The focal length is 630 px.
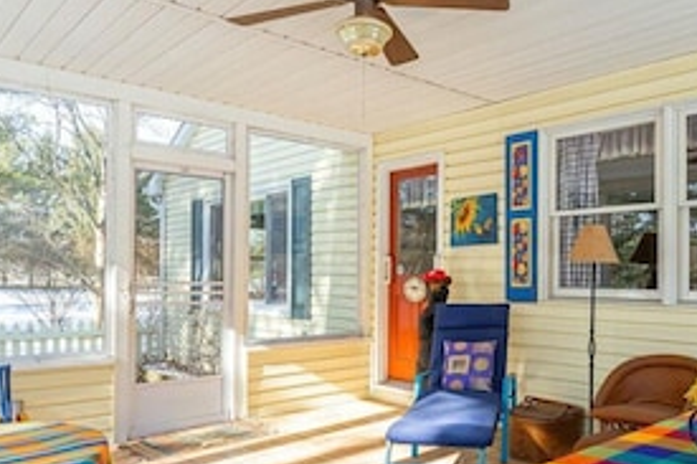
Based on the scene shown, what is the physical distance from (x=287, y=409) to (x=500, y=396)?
7.99ft

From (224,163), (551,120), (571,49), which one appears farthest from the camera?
(224,163)

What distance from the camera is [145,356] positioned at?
5.31 m

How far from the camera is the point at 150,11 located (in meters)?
3.84

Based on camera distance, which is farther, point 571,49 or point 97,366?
point 97,366

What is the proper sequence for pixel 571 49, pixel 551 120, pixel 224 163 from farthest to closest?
pixel 224 163, pixel 551 120, pixel 571 49

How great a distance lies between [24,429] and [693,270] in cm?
366

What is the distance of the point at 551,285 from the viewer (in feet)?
15.3

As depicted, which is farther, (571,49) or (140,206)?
(140,206)

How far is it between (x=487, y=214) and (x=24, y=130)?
3.44 m

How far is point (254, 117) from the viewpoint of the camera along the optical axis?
581 cm

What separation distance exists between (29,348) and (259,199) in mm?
2343

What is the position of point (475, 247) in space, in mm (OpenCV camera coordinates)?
(1143, 142, 5309)

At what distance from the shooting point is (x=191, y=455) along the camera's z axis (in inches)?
186

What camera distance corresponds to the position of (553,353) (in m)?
4.56

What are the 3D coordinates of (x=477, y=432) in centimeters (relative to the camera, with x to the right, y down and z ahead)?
(78, 117, 352)

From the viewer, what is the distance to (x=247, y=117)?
5766 millimetres

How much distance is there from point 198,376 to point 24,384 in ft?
4.21

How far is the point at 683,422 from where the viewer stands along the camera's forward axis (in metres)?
2.08

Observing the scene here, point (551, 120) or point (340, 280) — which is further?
point (340, 280)

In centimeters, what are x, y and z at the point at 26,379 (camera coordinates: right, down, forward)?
(-208, 102, 469)

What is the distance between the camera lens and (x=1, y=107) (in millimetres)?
4917

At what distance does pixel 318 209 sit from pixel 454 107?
75.5 inches
